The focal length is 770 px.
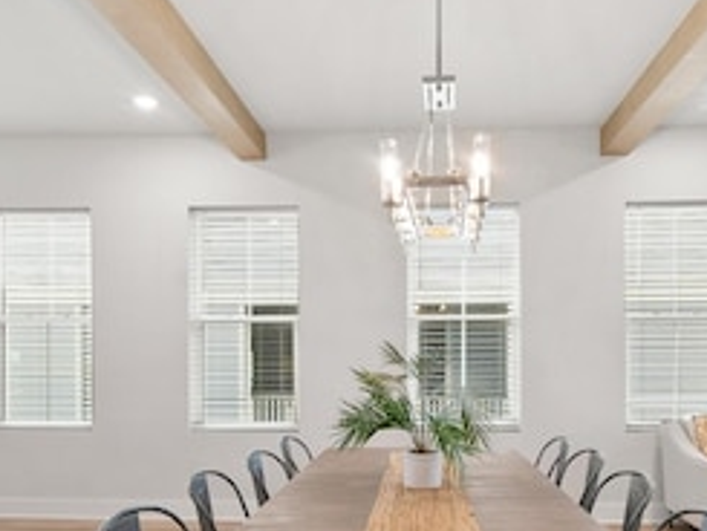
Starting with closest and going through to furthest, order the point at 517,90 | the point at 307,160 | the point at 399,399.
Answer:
the point at 399,399
the point at 517,90
the point at 307,160

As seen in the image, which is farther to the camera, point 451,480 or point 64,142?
point 64,142

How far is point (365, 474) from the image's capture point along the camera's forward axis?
3145mm

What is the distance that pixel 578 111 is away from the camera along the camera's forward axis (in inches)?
212

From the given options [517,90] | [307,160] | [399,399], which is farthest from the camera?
[307,160]

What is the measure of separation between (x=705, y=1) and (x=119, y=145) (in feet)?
13.8

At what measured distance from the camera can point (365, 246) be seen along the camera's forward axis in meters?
5.80

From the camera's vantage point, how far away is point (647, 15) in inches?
154

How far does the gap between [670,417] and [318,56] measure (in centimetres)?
351

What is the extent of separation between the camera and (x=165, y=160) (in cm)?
608

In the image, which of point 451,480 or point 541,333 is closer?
point 451,480

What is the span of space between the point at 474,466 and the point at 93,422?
3.56 meters

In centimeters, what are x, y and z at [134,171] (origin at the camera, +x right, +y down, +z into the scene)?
(-161, -66, 609)

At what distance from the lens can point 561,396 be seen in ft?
18.0

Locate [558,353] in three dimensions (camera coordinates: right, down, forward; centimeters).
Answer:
(153, 66, 555)

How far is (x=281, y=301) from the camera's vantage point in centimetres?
593

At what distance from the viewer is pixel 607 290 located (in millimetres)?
5569

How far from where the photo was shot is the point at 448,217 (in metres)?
3.89

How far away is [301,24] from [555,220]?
249cm

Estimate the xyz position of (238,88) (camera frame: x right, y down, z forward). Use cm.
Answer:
(-69, -107, 509)

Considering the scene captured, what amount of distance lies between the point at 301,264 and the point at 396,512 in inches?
143

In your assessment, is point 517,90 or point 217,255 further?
point 217,255

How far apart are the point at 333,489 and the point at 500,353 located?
10.2 feet
